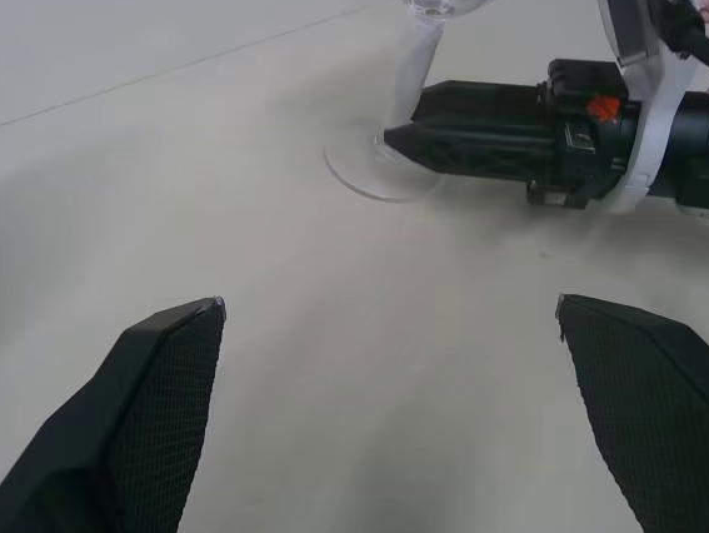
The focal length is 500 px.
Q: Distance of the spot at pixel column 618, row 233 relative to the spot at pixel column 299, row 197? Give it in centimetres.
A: 17.4cm
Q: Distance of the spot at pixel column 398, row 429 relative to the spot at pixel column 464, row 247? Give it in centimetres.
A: 10.1cm
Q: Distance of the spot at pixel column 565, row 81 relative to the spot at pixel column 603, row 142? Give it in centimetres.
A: 3.2cm
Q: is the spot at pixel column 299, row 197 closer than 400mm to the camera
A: yes
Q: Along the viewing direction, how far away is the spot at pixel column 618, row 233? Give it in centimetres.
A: 26.8cm
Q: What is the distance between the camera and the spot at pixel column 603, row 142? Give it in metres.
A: 0.208m
